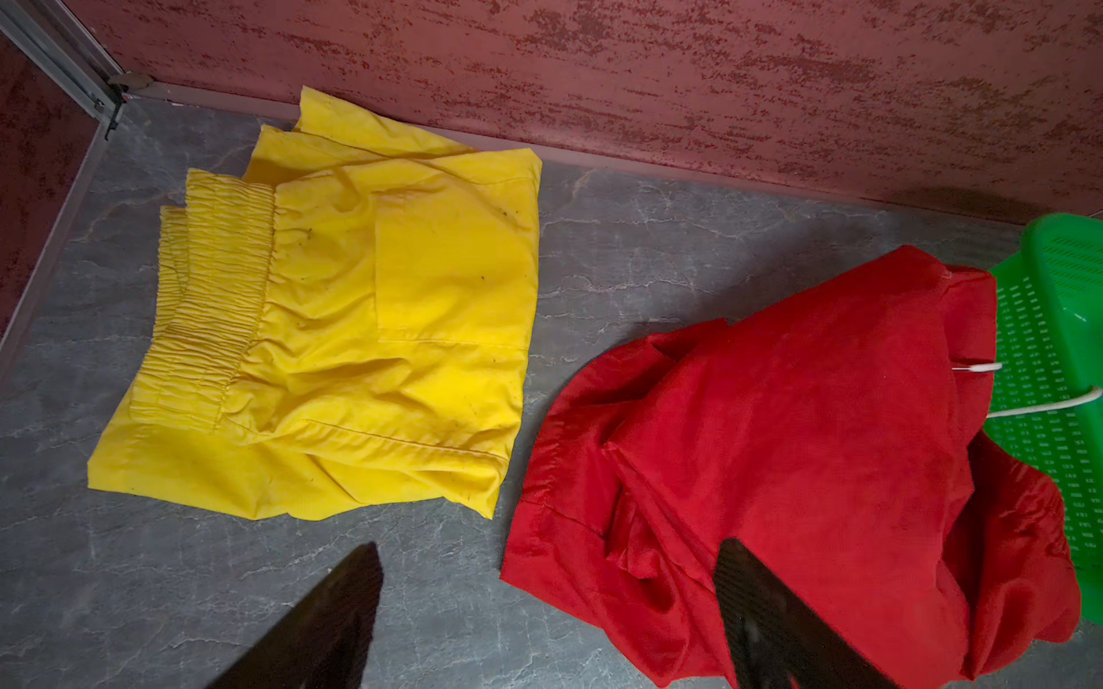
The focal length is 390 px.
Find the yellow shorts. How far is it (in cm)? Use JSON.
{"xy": [323, 393], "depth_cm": 27.3}
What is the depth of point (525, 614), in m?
0.295
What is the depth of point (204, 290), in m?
0.275
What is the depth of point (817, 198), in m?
0.469
